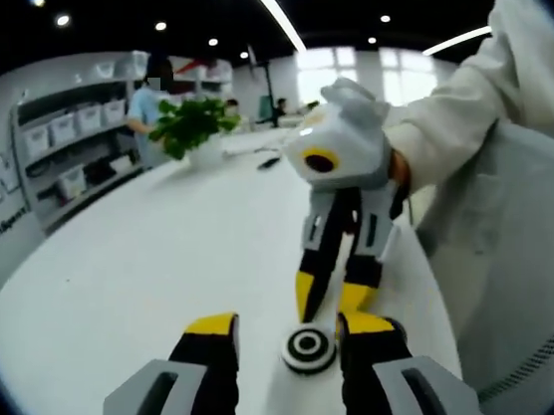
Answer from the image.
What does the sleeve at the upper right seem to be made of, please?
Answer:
Fabric
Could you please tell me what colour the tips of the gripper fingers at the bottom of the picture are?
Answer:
Yellow
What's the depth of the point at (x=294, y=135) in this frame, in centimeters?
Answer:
15.5 cm
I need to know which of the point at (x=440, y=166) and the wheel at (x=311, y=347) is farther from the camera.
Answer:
the point at (x=440, y=166)
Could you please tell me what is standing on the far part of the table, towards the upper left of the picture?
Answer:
It is a leafy potted plant.
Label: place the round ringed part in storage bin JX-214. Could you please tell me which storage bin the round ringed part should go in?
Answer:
JX-214
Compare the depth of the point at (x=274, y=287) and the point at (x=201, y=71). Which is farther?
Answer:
the point at (x=201, y=71)
